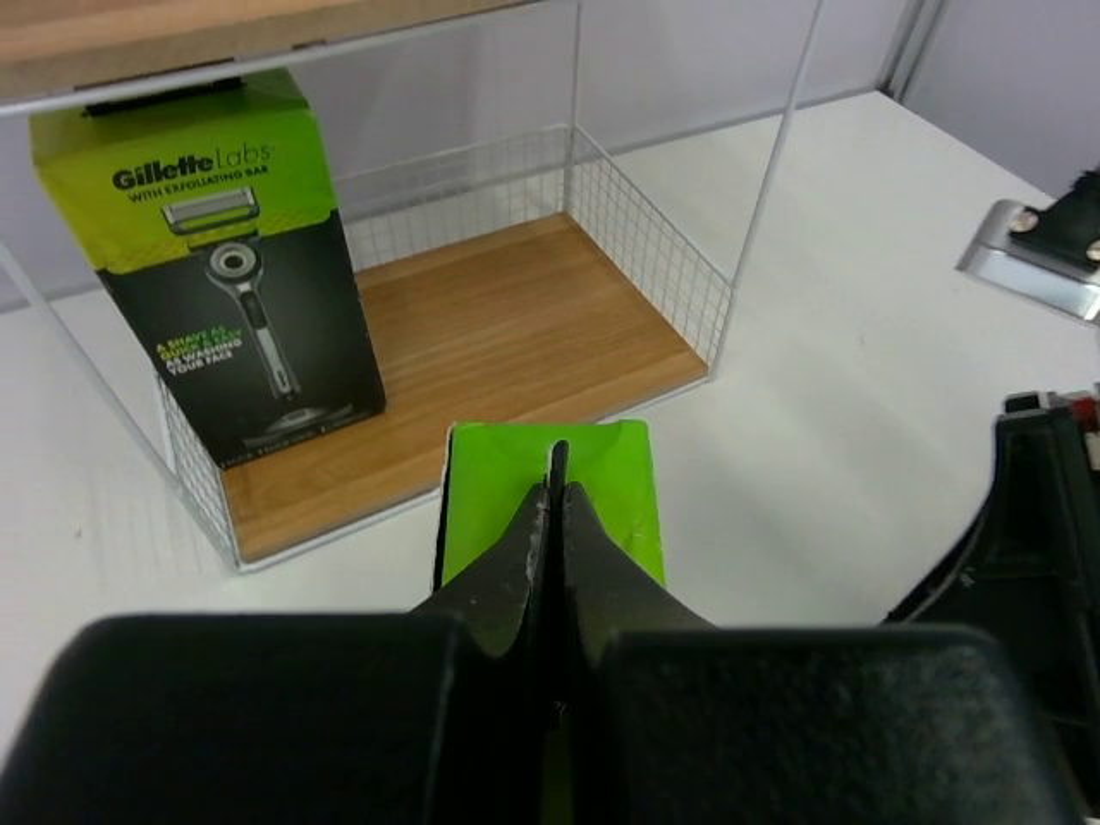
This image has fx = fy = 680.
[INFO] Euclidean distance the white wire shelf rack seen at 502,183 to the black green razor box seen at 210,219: 338 mm.
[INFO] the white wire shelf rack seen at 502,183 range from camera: 569 mm.
